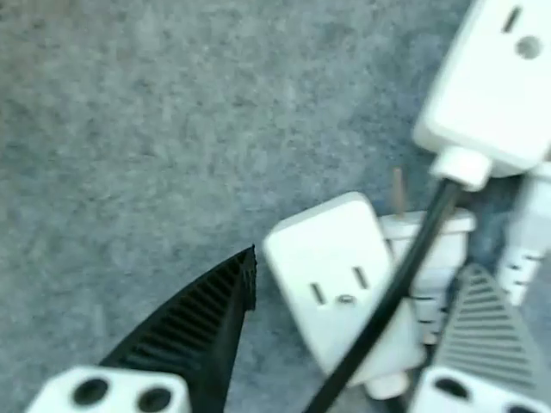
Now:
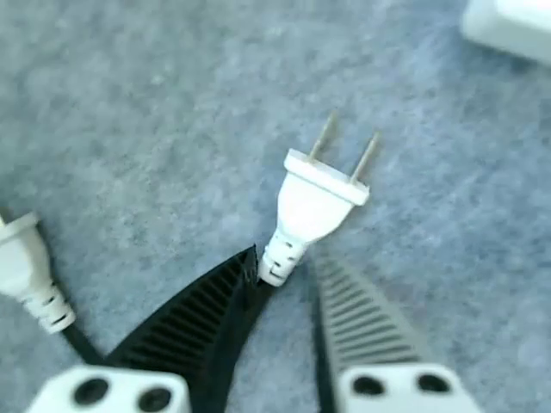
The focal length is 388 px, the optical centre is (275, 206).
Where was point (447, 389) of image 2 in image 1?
on the gripper
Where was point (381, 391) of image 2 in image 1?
on the gripper
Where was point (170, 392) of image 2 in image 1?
on the gripper
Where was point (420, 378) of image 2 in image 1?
on the gripper
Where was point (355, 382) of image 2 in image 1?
on the gripper
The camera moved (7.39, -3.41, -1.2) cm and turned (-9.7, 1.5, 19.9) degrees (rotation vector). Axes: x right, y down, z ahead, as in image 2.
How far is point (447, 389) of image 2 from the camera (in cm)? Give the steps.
Match in image 1: it moves with the camera, so can't triangulate
Estimated depth ≈ 7.5 cm
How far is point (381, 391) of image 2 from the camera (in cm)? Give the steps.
Match in image 1: it moves with the camera, so can't triangulate
Estimated depth ≈ 7.5 cm
